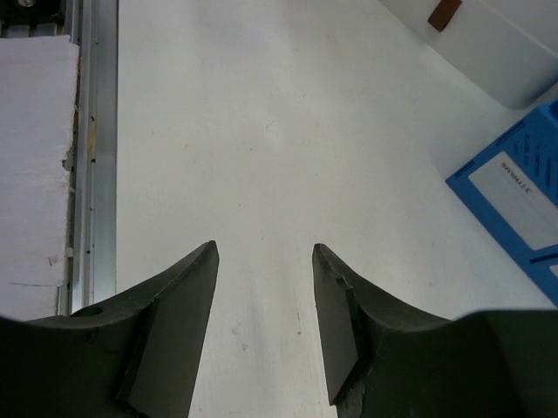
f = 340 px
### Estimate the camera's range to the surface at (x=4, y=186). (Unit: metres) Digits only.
0.319

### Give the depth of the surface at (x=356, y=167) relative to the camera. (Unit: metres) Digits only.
0.353

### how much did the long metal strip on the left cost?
i can't tell what it cost from a photo.

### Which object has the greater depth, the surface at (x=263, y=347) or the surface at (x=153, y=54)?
surface at (x=153, y=54)

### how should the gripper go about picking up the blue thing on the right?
close the fingers gently on opposite sides of it, squeezing only as much as needed so it doesn't get crushed.

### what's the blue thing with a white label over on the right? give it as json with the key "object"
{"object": "blue box"}

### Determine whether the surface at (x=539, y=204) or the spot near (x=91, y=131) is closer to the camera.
surface at (x=539, y=204)

